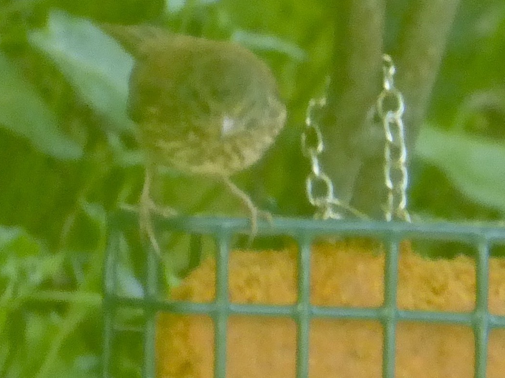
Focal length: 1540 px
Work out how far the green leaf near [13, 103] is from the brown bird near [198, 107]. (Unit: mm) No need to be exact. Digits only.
63

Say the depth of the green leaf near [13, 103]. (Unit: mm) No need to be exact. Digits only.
528

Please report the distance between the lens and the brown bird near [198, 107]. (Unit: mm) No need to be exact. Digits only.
529

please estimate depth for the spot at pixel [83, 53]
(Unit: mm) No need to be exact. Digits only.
499

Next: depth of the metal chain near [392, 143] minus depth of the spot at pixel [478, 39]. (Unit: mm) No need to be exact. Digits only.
-190

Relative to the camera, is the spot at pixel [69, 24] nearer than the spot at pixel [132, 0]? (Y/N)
Y

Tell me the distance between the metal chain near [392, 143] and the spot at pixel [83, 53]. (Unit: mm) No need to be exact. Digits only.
107

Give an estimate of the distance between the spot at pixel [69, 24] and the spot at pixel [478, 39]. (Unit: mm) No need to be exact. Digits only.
216

